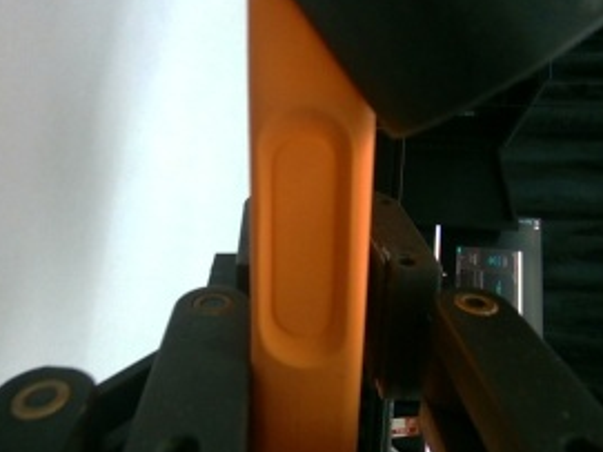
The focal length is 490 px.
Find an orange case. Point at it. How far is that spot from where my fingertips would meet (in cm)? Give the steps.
Where the fingertips would meet: at (315, 227), depth ≈ 11.2 cm
Orange case: at (312, 128), depth ≈ 5.2 cm
Ahead = object depth - fingertip depth = 5.2 - 11.2 = -6.0 cm
Right of the fingertips ≈ -0.5 cm
Down from the fingertips ≈ -1.4 cm
Straight-line distance = sqrt(ahead^2 + right^2 + down^2) = sqrt((-6.0)^2 + (-0.5)^2 + (-1.4)^2) = 6.2 cm
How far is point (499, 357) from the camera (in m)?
0.06
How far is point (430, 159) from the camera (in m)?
1.86
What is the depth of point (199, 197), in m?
0.27
